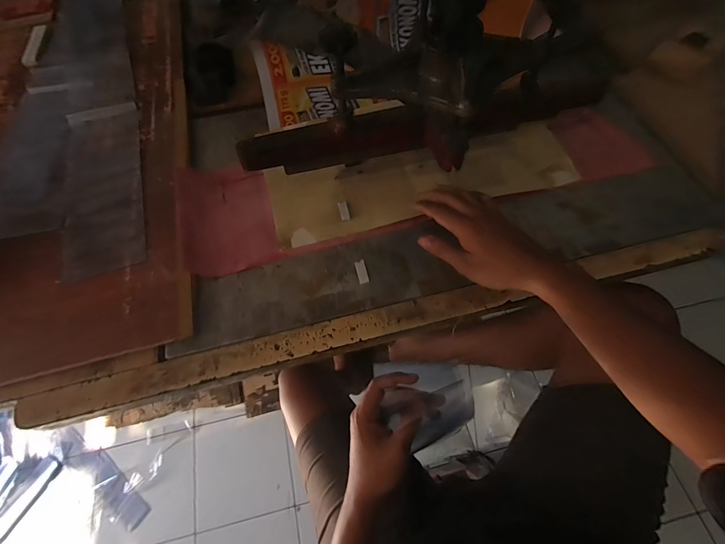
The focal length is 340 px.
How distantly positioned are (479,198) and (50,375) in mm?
517

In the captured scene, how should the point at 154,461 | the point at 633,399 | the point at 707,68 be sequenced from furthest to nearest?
the point at 154,461 → the point at 707,68 → the point at 633,399

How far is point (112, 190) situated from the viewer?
18.98 inches

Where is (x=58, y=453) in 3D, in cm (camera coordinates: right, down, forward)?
(-101.7, 60.9, 115.0)

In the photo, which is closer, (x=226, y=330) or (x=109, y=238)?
(x=226, y=330)

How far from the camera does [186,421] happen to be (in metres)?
1.19

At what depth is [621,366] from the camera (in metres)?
0.36

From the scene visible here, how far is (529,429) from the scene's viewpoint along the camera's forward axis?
58.3 cm

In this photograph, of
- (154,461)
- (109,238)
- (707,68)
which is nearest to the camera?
(109,238)

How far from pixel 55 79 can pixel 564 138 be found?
0.86 metres

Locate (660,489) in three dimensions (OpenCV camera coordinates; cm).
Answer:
(40.9, 29.8, 47.1)

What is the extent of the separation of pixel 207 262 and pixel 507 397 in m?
1.16

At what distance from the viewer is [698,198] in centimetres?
50.3

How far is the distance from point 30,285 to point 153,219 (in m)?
0.16

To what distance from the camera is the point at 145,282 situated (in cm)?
41.4

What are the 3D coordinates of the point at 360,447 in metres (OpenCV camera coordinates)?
(-0.002, 0.197, 0.386)

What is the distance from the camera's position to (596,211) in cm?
47.1

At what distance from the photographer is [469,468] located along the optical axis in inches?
35.18

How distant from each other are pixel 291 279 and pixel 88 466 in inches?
50.43

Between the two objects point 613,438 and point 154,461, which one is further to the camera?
point 154,461

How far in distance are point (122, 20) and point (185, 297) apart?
0.64 m

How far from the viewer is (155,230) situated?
17.49 inches
